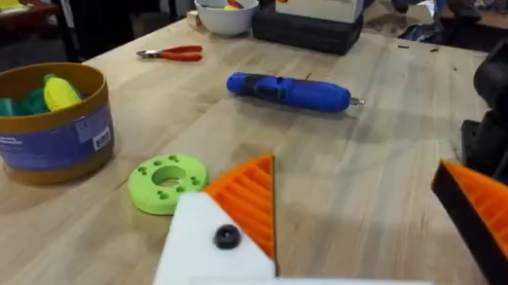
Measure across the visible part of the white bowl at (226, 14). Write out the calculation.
True size ≈ 12.4 cm
Edge pixels: (199, 15), (252, 15)
Size in the image = 252 - 199 = 53 px
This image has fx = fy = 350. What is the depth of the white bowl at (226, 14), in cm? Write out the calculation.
Depth = focal length × true size / size in the image = 350 × 12.4 / 53 = 81.9 cm
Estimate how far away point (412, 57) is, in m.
0.804
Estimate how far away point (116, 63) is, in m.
0.700
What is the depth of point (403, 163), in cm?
47.6
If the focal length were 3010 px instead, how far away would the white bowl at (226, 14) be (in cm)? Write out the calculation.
Depth = focal length × true size / size in the image = 3010 × 12.4 / 53 = 704.2 cm
